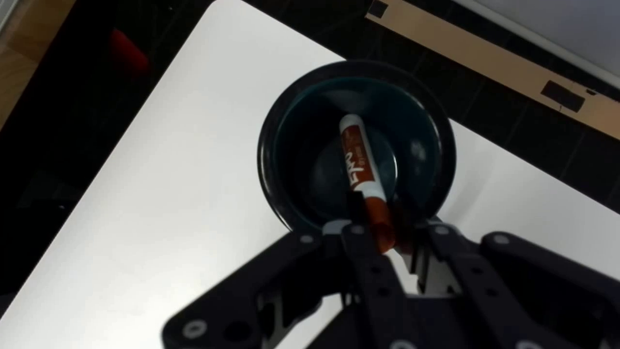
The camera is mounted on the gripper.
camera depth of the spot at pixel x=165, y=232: 274 mm
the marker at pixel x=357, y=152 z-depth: 205 mm
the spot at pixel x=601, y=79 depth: 1047 mm
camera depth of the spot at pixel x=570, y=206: 273 mm
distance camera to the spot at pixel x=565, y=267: 105 mm
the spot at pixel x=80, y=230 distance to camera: 275 mm
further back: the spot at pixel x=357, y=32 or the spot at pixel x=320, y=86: The spot at pixel x=357, y=32
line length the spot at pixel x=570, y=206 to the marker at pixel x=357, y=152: 189 mm
